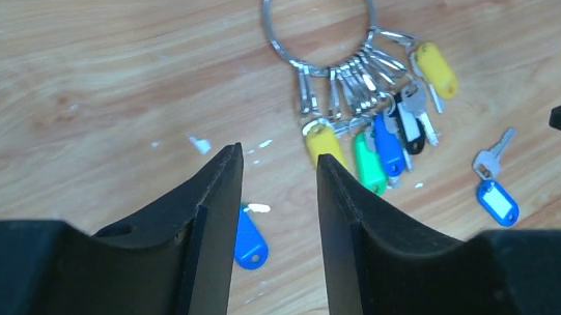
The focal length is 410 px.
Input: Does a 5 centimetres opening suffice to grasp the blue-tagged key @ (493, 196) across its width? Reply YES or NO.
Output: YES
